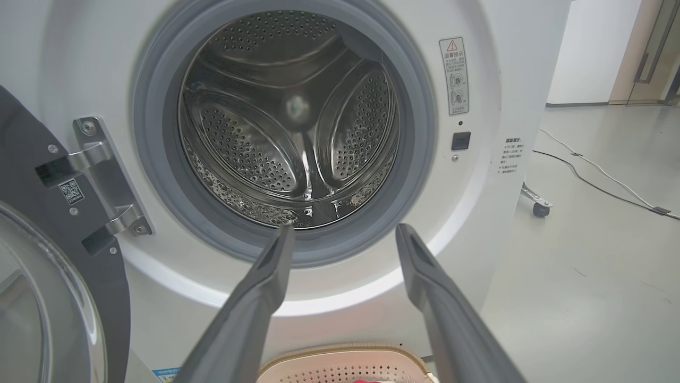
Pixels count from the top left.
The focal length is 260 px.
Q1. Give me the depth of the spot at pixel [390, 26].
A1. 20.4 centimetres

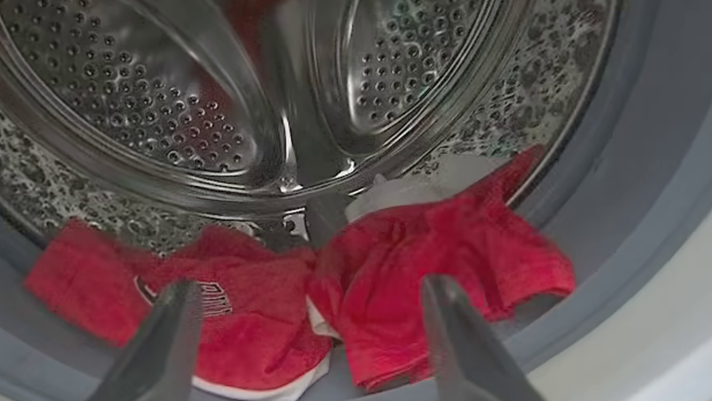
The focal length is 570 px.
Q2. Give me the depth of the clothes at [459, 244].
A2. 28.3 centimetres

